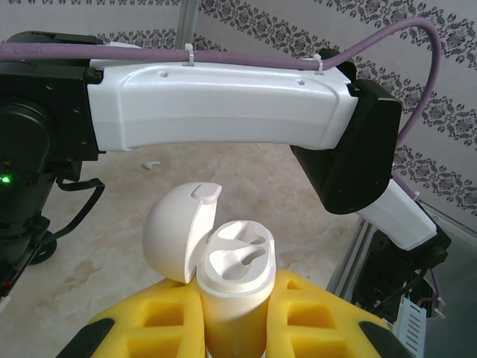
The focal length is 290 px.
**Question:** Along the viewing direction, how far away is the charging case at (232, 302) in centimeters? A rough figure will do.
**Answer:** around 7 cm

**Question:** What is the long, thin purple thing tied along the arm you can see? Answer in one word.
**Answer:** Cable

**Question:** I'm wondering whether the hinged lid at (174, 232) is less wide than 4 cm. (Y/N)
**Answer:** Y

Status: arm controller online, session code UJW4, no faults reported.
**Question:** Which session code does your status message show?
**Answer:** Session code UJW4

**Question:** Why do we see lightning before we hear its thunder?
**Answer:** Light travels through air much faster than sound does.

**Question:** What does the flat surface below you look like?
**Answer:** Beige, marble-like surface

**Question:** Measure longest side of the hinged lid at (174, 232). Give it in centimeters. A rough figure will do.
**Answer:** around 3 cm

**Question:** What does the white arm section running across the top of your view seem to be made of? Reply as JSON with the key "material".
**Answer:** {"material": "plastic"}

